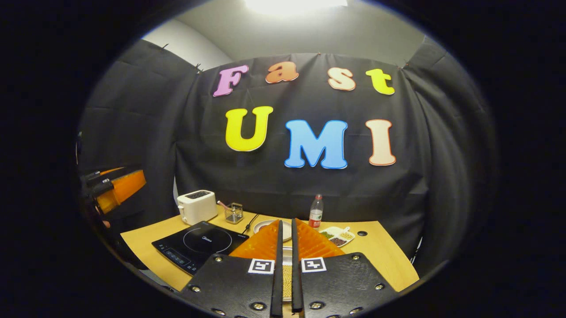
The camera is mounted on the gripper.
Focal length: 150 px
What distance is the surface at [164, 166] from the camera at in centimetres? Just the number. 84.2
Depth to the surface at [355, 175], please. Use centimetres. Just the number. 70.5
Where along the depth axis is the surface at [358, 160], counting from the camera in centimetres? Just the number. 70.4
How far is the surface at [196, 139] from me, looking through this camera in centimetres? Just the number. 92.3
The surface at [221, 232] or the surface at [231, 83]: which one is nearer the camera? surface at [221, 232]
